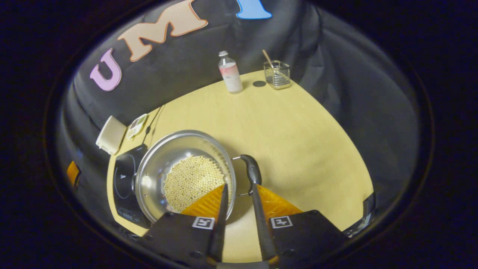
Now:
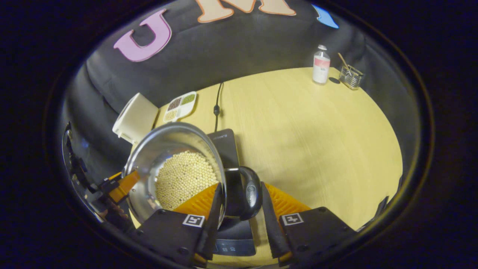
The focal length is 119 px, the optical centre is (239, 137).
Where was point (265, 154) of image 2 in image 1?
hidden
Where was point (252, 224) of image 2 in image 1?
hidden
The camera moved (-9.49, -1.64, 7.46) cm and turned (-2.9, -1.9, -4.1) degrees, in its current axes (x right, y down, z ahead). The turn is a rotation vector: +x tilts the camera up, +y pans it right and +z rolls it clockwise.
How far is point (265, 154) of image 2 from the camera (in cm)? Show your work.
Same point in image 1: hidden, so can't triangulate
Depth by eye ≈ 21.9 cm
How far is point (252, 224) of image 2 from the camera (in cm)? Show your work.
Same point in image 1: hidden, so can't triangulate
Depth by eye ≈ 13.6 cm
